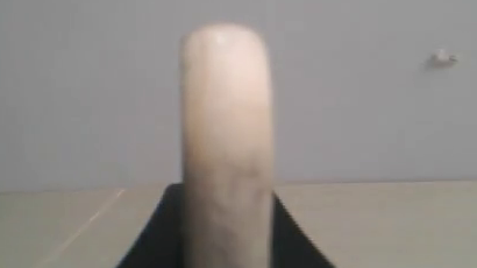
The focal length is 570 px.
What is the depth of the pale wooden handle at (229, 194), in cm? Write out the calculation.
True size: about 1.1 cm
Opposite edges: (184, 196), (271, 194)
Size in the image = sqrt((271 - 184)^2 + (196 - 194)^2) = 87 px
Depth = focal length * true size / size in the image = 570 * 1.1 / 87 = 7.2 cm
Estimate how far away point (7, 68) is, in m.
0.889
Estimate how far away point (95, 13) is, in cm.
72.5
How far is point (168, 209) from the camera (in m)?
0.105
